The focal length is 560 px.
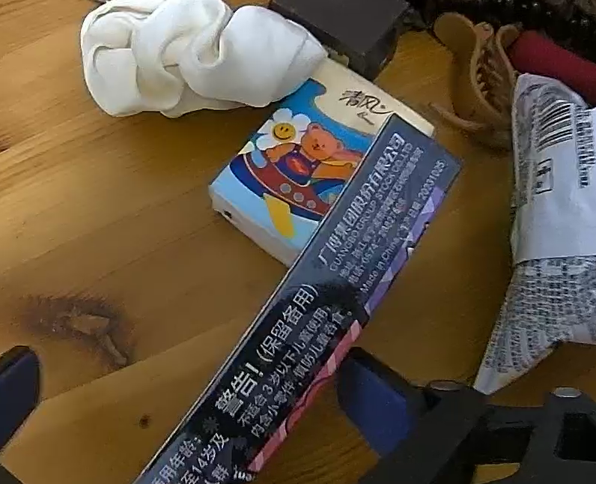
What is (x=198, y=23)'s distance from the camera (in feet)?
0.532

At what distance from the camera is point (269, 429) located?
0.430ft

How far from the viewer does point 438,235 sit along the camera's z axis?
19.1cm

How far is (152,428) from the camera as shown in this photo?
164 mm

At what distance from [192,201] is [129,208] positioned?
22 mm

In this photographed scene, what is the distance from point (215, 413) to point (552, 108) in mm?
119

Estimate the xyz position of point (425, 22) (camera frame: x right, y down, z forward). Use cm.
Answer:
(5.5, -8.9, 21.6)

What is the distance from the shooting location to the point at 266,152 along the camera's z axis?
6.99 inches

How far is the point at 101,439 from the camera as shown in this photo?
0.529ft

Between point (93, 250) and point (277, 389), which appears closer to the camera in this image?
point (277, 389)

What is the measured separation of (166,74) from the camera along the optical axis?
165mm

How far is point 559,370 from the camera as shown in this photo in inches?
6.91

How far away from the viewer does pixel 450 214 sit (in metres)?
0.193

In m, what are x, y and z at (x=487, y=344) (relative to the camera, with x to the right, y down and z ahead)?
(0.063, 0.033, 0.178)

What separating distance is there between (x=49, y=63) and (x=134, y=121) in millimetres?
51

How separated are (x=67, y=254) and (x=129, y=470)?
77mm

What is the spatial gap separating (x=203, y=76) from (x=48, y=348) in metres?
0.101

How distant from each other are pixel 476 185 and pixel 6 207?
17.2 cm

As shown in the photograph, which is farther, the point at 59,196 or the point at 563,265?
the point at 59,196

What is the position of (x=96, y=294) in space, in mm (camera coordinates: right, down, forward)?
(-66, 17, 179)

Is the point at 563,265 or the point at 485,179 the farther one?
the point at 485,179
